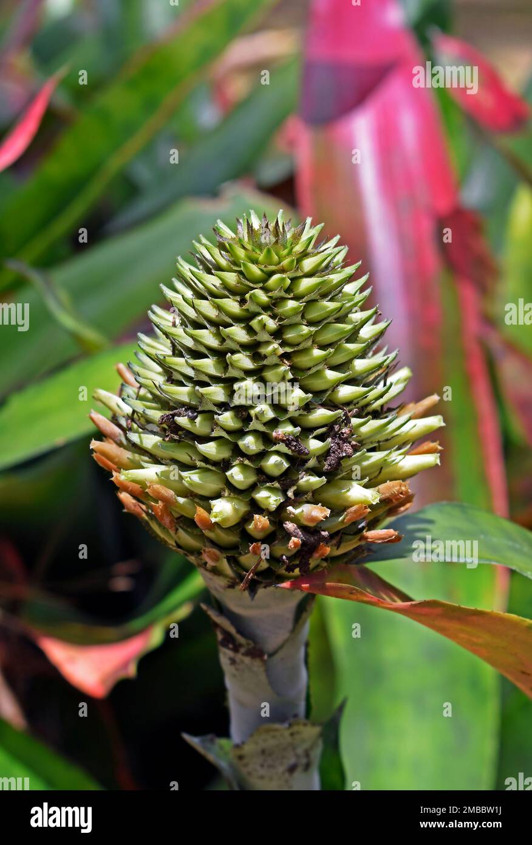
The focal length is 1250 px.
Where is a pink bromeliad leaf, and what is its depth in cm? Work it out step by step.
Pixel: (98, 660)
Opposite edges: (51, 662), (153, 647)
Apparent size = sqrt((153 - 51)**2 + (662 - 647)**2) = 103 px
True size ~ 3.8 cm
Depth = focal length * true size / apparent size = 1250 * 3.8 / 103 = 46.1 cm
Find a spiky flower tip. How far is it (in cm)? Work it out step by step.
Pixel: (266, 409)
Opposite edges: (263, 216), (266, 582)
Apparent size = sqrt((266 - 263)**2 + (582 - 216)**2) = 366 px
True size ~ 9.4 cm
Depth = focal length * true size / apparent size = 1250 * 9.4 / 366 = 32.1 cm
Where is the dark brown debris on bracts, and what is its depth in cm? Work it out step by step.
Pixel: (339, 443)
Opposite edges: (332, 472), (346, 411)
Apparent size = sqrt((346 - 332)**2 + (472 - 411)**2) = 63 px
True size ~ 1.6 cm
Depth = focal length * true size / apparent size = 1250 * 1.6 / 63 = 31.7 cm
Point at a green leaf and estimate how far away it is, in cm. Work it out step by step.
Pixel: (410, 701)
Opposite edges: (353, 602), (461, 788)
Apparent size = sqrt((461 - 353)**2 + (788 - 602)**2) = 215 px
True size ~ 7.5 cm
Depth = focal length * true size / apparent size = 1250 * 7.5 / 215 = 43.6 cm
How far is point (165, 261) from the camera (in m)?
0.565
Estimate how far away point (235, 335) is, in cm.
31.8
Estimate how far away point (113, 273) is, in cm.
57.4
